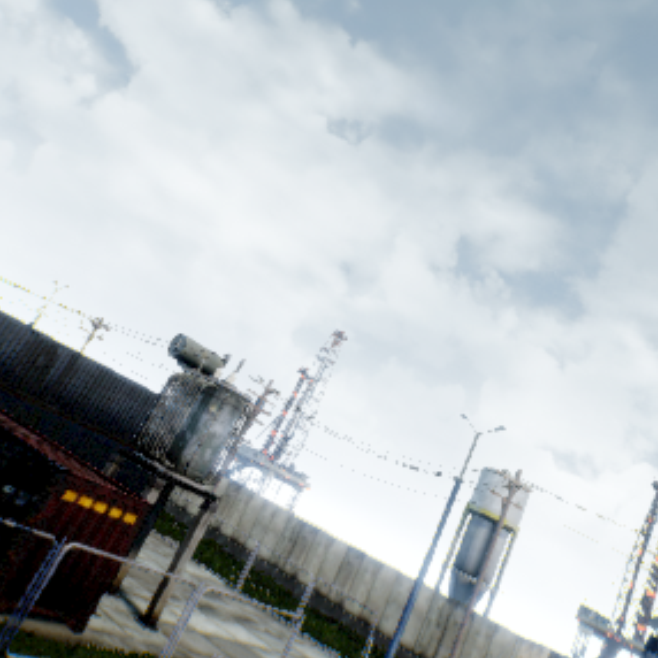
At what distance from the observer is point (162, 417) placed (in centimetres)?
2346

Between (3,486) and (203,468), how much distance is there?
664 cm

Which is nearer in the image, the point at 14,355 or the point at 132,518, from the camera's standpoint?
the point at 132,518

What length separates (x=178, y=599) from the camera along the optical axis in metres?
28.3

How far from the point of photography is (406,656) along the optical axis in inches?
1526

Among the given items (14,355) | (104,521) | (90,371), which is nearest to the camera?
(104,521)

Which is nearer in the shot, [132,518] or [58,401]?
[132,518]

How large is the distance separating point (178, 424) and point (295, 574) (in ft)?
78.7

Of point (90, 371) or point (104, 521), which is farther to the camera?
point (90, 371)

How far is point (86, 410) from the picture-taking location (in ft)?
130

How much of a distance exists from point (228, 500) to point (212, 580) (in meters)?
14.9

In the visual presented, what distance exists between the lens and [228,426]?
23.3 metres

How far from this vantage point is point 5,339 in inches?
1424

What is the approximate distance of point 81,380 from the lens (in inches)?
1543

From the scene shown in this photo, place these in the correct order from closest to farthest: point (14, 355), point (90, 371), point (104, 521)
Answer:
1. point (104, 521)
2. point (14, 355)
3. point (90, 371)

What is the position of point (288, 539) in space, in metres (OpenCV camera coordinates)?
(-1.95, 11.70, 46.30)

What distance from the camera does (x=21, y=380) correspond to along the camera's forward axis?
122 ft

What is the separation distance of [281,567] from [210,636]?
68.5 ft

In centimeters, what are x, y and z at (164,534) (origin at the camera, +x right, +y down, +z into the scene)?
(-847, 1053, 4369)

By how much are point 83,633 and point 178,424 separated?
6.04 m

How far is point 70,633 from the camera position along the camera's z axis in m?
18.9

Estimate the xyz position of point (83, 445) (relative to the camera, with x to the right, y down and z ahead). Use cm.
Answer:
(-1102, 491, 3722)

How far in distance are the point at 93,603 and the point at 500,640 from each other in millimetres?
22953
